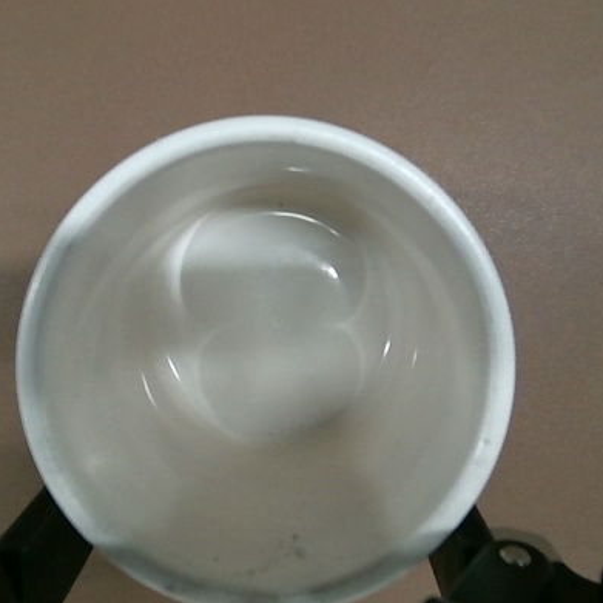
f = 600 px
planar fingertip move to the mug at pixel (262, 367) (inches; count right and down as positive) ... [0.0, -0.9]
the mug at pixel (262, 367) range from camera (inches) ... 7.4
